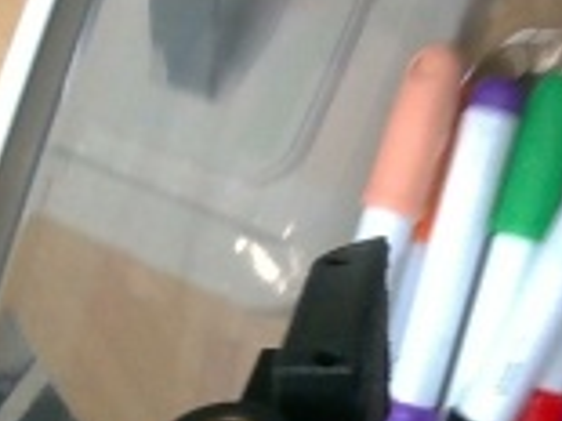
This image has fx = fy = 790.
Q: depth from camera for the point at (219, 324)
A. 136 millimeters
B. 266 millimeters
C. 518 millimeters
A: B
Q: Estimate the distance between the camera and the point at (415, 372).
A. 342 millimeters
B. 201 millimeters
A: B
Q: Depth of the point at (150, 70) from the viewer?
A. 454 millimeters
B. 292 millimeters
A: B
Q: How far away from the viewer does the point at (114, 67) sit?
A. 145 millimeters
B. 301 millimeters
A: B
